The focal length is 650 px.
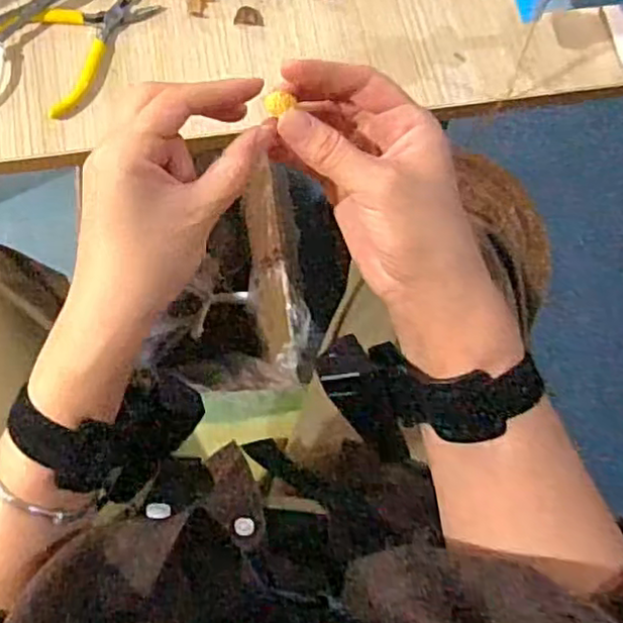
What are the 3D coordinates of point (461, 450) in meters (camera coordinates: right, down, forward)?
(0.072, 0.066, 0.394)

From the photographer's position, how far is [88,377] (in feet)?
1.002

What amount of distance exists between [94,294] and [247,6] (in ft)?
0.835

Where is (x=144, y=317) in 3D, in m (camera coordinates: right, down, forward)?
(-0.082, 0.002, 0.314)

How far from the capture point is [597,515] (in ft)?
1.274

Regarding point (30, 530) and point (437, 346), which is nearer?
point (30, 530)

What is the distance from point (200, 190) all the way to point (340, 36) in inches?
8.13

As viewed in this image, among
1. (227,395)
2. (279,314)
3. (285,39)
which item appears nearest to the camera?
(285,39)

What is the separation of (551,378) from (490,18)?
38.0cm

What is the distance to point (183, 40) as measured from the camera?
0.427m

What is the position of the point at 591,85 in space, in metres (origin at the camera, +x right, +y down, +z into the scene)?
(0.191, -0.163, 0.484)

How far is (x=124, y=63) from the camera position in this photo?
413 mm

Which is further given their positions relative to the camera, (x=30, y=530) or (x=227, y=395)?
(x=227, y=395)

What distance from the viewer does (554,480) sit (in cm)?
38.7

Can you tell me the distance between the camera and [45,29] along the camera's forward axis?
0.403 m

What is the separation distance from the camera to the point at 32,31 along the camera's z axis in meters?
0.400

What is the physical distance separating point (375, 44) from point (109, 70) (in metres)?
0.189

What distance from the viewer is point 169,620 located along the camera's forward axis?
13.02 inches

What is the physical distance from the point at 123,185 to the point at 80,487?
0.151 m

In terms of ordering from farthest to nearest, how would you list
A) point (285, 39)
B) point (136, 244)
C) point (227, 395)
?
point (227, 395), point (285, 39), point (136, 244)

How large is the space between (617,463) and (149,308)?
52.7 centimetres

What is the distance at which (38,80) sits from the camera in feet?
1.315

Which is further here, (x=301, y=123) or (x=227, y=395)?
(x=227, y=395)
